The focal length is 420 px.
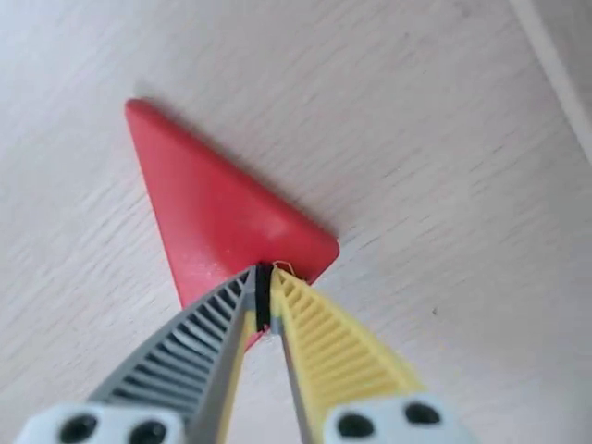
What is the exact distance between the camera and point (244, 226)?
0.12 metres

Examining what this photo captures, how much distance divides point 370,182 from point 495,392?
0.10 m

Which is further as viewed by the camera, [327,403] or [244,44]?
[244,44]

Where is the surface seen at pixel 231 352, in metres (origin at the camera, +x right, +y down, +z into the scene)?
(-0.012, 0.031, 0.095)

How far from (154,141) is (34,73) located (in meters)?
0.04

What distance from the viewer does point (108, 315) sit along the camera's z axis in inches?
5.59

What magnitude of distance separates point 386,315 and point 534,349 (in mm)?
55

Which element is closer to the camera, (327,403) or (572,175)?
(327,403)

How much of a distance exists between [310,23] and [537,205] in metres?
0.08

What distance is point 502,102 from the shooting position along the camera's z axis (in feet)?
0.35

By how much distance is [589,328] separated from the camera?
0.14 m

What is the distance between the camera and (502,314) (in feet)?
0.46

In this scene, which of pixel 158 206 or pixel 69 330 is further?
pixel 69 330

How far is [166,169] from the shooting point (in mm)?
114

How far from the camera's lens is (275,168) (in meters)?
0.12

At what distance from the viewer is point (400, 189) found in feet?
0.40

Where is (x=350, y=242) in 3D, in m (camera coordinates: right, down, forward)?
(0.020, 0.008, 0.129)

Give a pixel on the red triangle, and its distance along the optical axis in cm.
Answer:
(217, 208), 11.9 cm
